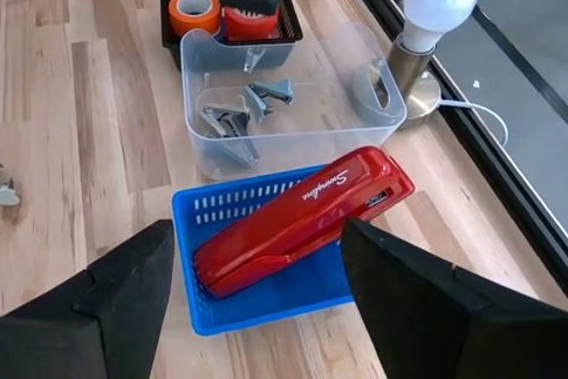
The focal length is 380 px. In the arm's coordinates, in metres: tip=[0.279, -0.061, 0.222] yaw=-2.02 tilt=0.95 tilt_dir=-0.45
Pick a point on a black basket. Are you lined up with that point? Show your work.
Black basket: pixel (288, 27)
Going straight down, the gripper lands at: (239, 352)
Gap right in the image: about 0.060 m
Gap up in the image: about 0.342 m
Image right, in the arm's axes = (cos(yaw), sin(yaw)) = (cos(-2.02), sin(-2.02)) = (-0.434, -0.901)
Image up, in the arm's axes = (-sin(yaw), cos(yaw)) = (0.901, -0.434)
Move = gap right * image right + gap up * image up = 0.060 * (-0.434, -0.901) + 0.342 * (0.901, -0.434) = (0.282, -0.202) m
Goal = tip + move = (0.279, -0.061) + (0.282, -0.202) = (0.561, -0.263) m
Distance to move = sqrt(0.282^2 + (-0.202)^2) = 0.347 m
Lined up (within 0.02 m)? 0.347 >= 0.02, so no
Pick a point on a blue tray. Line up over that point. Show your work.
Blue tray: pixel (307, 289)
Going straight down, the gripper lands at: (239, 352)
Gap right in the image: about 0.059 m
Gap up in the image: about 0.048 m
Image right, in the arm's axes = (cos(yaw), sin(yaw)) = (cos(-2.02), sin(-2.02)) = (-0.434, -0.901)
Image up, in the arm's axes = (-sin(yaw), cos(yaw)) = (0.901, -0.434)
Move = gap right * image right + gap up * image up = 0.059 * (-0.434, -0.901) + 0.048 * (0.901, -0.434) = (0.018, -0.074) m
Goal = tip + move = (0.279, -0.061) + (0.018, -0.074) = (0.297, -0.135) m
Distance to move = sqrt(0.018^2 + (-0.074)^2) = 0.076 m
Lined up before the move (within 0.02 m)? 0.076 >= 0.02, so no
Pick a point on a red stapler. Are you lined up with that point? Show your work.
Red stapler: pixel (358, 185)
Going straight down, the gripper lands at: (239, 352)
Gap right in the image: about 0.073 m
Gap up in the image: about 0.081 m
Image right, in the arm's axes = (cos(yaw), sin(yaw)) = (cos(-2.02), sin(-2.02)) = (-0.434, -0.901)
Image up, in the arm's axes = (-sin(yaw), cos(yaw)) = (0.901, -0.434)
Move = gap right * image right + gap up * image up = 0.073 * (-0.434, -0.901) + 0.081 * (0.901, -0.434) = (0.041, -0.101) m
Goal = tip + move = (0.279, -0.061) + (0.041, -0.101) = (0.320, -0.162) m
Distance to move = sqrt(0.041^2 + (-0.101)^2) = 0.109 m
Lined up (within 0.02 m)? 0.109 >= 0.02, so no
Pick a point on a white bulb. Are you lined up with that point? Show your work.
White bulb: pixel (439, 4)
Going straight down, the gripper lands at: (239, 352)
Gap right in the image: about 0.170 m
Gap up in the image: about 0.252 m
Image right, in the arm's axes = (cos(yaw), sin(yaw)) = (cos(-2.02), sin(-2.02)) = (-0.434, -0.901)
Image up, in the arm's axes = (-sin(yaw), cos(yaw)) = (0.901, -0.434)
Move = gap right * image right + gap up * image up = 0.170 * (-0.434, -0.901) + 0.252 * (0.901, -0.434) = (0.153, -0.263) m
Goal = tip + move = (0.279, -0.061) + (0.153, -0.263) = (0.432, -0.324) m
Distance to move = sqrt(0.153^2 + (-0.263)^2) = 0.304 m
Lined up (within 0.02 m)? 0.304 >= 0.02, so no
